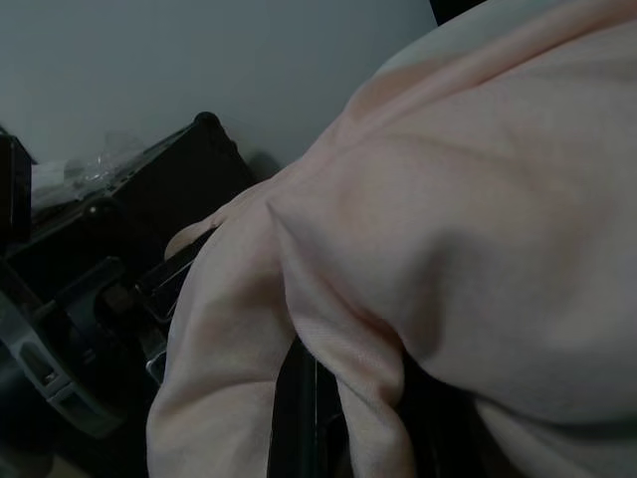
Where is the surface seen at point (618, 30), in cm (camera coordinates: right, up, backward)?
(5.6, 3.8, -7.4)

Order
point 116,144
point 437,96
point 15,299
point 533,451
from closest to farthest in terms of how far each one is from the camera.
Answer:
1. point 533,451
2. point 437,96
3. point 15,299
4. point 116,144

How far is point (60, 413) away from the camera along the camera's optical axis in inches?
5.41

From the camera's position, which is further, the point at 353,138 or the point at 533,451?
the point at 353,138

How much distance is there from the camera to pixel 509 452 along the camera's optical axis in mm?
62

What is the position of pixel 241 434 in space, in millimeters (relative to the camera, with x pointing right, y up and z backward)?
(-16, -42, -84)

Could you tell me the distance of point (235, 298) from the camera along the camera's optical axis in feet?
0.298

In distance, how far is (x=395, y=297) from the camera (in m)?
0.058

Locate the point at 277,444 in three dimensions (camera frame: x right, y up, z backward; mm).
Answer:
(-6, -32, -61)

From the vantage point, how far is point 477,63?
8.2 centimetres

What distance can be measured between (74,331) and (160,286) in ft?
0.102

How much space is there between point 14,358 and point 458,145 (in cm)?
14.8

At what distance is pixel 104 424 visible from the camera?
0.136 m

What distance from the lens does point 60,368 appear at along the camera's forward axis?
0.127 m

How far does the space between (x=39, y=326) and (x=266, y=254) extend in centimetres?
9.4

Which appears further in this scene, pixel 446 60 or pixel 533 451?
pixel 446 60

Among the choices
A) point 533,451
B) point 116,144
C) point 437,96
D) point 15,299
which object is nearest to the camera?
point 533,451

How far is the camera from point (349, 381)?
0.060m

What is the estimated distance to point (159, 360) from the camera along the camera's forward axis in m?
0.139

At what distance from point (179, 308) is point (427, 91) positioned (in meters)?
0.084

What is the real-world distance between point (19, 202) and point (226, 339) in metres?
0.104

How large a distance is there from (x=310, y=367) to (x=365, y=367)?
0.013 m

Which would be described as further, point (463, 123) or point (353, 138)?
point (353, 138)
